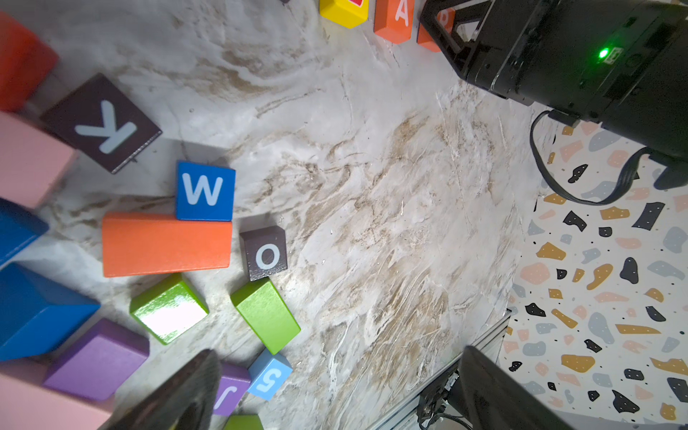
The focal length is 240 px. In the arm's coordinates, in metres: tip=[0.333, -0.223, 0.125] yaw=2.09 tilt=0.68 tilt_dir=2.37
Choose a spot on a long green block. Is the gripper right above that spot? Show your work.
Long green block: at (259, 303)
Where the gripper would land: (255, 267)
Error right in the image ≈ 0.001 m
Error up in the image ≈ -0.027 m
Image right, in the arm's axes = (cos(yaw), sin(yaw)) = (cos(2.09), sin(2.09)) = (-0.496, 0.868)
Image up, in the arm's axes = (-sin(yaw), cos(yaw)) = (-0.868, -0.496)
Move = error right · image right + error up · image up = 0.001 · (-0.496, 0.868) + (-0.027) · (-0.868, -0.496) = (0.023, 0.014) m
Target = tip + move = (0.333, -0.223) + (0.023, 0.014) = (0.356, -0.209) m
Distance to move = √(0.023² + 0.014²) = 0.027 m
Lined up (within 0.02 m)? 0.027 ≥ 0.02, so no
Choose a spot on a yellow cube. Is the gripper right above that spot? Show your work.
Yellow cube: at (342, 15)
Where the gripper would land: (255, 267)
Error right in the image ≈ 0.075 m
Error up in the image ≈ 0.154 m
Image right, in the arm's axes = (cos(yaw), sin(yaw)) = (cos(2.09), sin(2.09)) = (-0.496, 0.868)
Image up, in the arm's axes = (-sin(yaw), cos(yaw)) = (-0.868, -0.496)
Move = error right · image right + error up · image up = 0.075 · (-0.496, 0.868) + 0.154 · (-0.868, -0.496) = (-0.171, -0.011) m
Target = tip + move = (0.333, -0.223) + (-0.171, -0.011) = (0.162, -0.234) m
Distance to move = √((-0.171)² + (-0.011)²) = 0.171 m
Lined up (within 0.02 m)? 0.171 ≥ 0.02, so no
